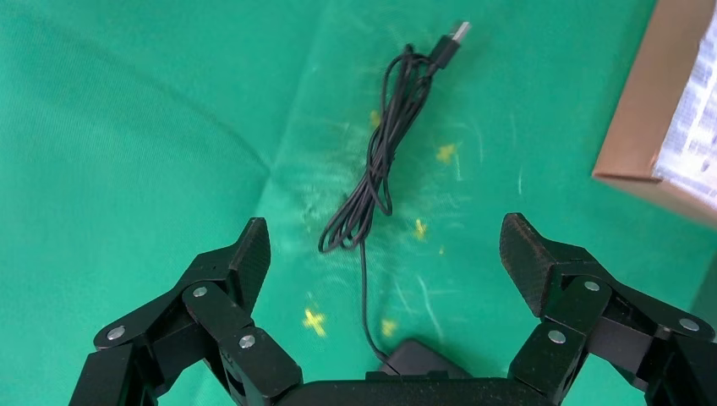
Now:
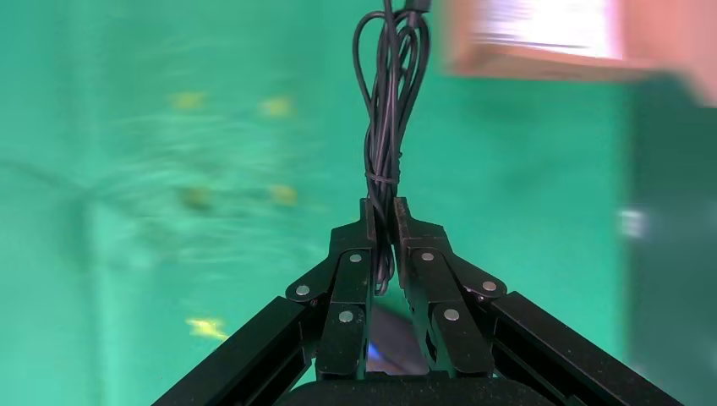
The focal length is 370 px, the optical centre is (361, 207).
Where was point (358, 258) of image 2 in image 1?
on the gripper
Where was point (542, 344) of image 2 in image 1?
on the gripper
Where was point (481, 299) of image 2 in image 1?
on the gripper
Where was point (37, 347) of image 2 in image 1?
hidden
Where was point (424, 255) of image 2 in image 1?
on the gripper
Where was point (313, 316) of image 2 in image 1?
on the gripper
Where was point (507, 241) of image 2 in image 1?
hidden
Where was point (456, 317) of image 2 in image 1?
on the gripper
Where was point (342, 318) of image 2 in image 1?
on the gripper
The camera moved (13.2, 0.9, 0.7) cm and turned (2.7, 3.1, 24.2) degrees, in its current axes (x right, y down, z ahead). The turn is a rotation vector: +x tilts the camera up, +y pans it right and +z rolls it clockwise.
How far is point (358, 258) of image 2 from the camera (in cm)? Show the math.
Same point in image 1: it moves with the camera, so can't triangulate
Depth by eye ≈ 11.6 cm
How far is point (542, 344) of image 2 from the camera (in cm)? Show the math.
Same point in image 1: it moves with the camera, so can't triangulate
Depth by eye ≈ 8.2 cm
